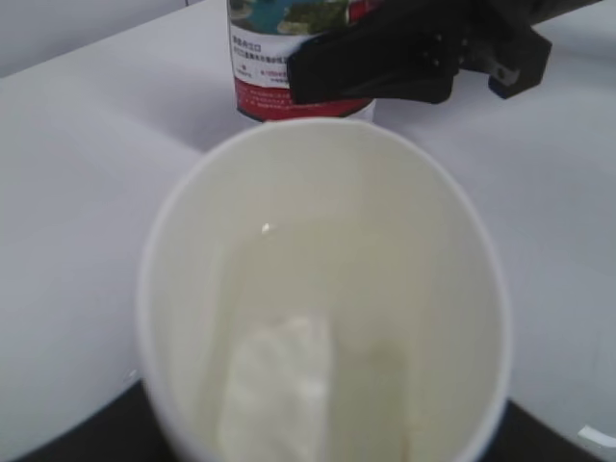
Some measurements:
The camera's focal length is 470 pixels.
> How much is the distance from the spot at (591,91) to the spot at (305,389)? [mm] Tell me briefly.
They're about 278 millimeters apart.
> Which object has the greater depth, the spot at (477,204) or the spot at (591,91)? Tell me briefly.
The spot at (591,91) is further away.
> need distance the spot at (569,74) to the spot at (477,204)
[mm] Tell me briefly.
Close to 171 millimeters.
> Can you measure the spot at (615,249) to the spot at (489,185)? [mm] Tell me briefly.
Roughly 60 millimeters in a straight line.
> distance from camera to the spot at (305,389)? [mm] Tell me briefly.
I'd estimate 153 millimeters.
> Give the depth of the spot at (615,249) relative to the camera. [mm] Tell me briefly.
202 millimeters, roughly.
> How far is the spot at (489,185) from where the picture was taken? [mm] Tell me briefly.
236 millimeters or so.
